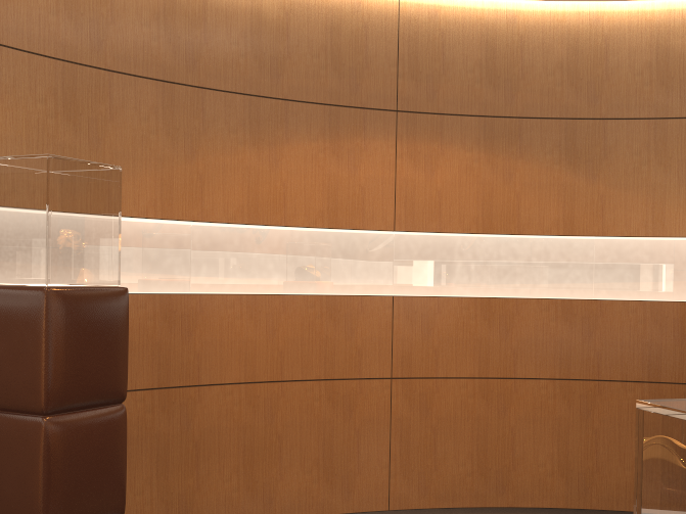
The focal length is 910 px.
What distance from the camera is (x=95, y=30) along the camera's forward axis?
4.73m

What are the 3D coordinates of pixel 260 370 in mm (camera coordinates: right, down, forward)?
(-483, 665, 5316)

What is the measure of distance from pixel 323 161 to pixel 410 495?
2.15m

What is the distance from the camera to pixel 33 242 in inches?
139

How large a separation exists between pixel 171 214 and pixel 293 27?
4.48 ft

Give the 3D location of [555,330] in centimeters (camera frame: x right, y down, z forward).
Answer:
(136, 47, 572)

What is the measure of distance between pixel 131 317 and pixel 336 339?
1.28m

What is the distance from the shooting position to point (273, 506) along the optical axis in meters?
5.34

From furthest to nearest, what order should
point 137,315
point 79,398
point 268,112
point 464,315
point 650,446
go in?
point 464,315 → point 268,112 → point 137,315 → point 79,398 → point 650,446

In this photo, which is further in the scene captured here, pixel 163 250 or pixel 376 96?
pixel 376 96

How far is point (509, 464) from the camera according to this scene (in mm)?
5708

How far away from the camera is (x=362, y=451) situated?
5565mm

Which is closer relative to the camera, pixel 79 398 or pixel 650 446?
pixel 650 446

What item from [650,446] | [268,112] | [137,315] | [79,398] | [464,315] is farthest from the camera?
[464,315]

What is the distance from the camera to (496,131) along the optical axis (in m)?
5.75

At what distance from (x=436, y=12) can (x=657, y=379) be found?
8.85 ft

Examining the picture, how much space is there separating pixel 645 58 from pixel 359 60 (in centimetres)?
181

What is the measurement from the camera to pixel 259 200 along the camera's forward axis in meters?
5.33

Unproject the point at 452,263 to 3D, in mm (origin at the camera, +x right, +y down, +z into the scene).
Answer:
(693, 39, 5716)

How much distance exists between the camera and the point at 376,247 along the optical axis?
221 inches

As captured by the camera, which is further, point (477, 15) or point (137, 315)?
point (477, 15)

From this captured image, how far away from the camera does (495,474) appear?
571cm

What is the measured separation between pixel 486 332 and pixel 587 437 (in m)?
0.94
